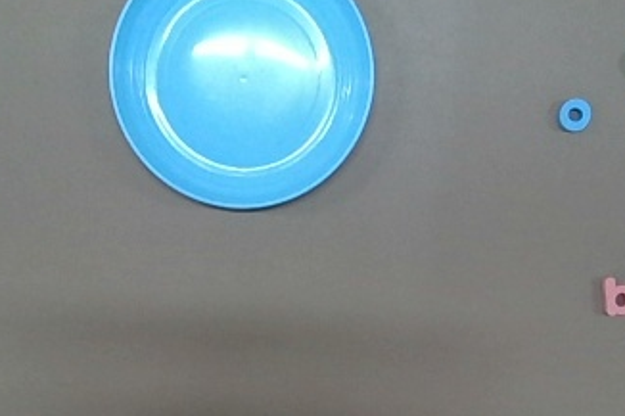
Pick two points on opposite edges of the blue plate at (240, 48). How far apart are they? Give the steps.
Physical size ≈ 19.6 cm
Edges: (110, 72), (372, 72)
Size in the image = 372 - 110 = 262 px
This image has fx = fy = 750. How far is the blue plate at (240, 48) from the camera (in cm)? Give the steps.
Depth = focal length * physical size / size in the image = 750 * 19.6 / 262 = 56.1 cm
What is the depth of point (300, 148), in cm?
57.9
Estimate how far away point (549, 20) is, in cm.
56.8
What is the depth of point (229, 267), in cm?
60.0
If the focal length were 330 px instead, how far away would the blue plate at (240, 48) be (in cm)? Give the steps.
Depth = focal length * physical size / size in the image = 330 * 19.6 / 262 = 24.7 cm
